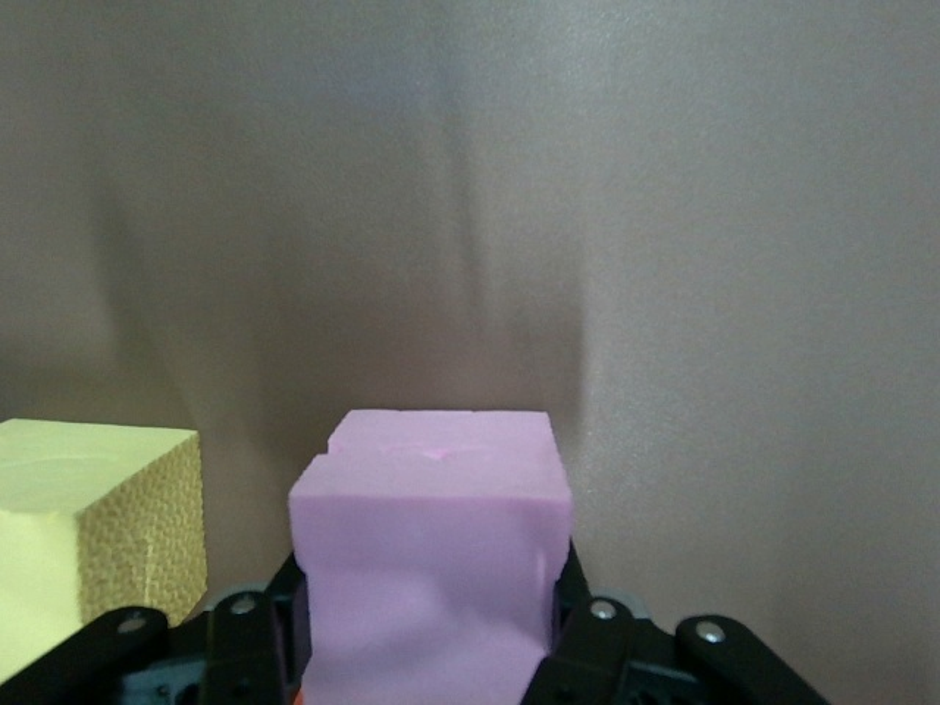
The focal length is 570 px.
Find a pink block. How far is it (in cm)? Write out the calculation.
Position in the image: (432, 514)
Opposite edges: (297, 557), (564, 557)
Size in pixels = 564 - 297 = 267 px
Real size: about 5.9 cm
Distance = focal length * real size / size in pixels = 570 * 5.9 / 267 = 12.6 cm
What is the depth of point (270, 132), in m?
0.17
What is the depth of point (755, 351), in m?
0.17
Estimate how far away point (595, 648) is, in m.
0.10
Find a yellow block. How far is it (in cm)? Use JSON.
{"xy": [103, 535], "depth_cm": 13.9}
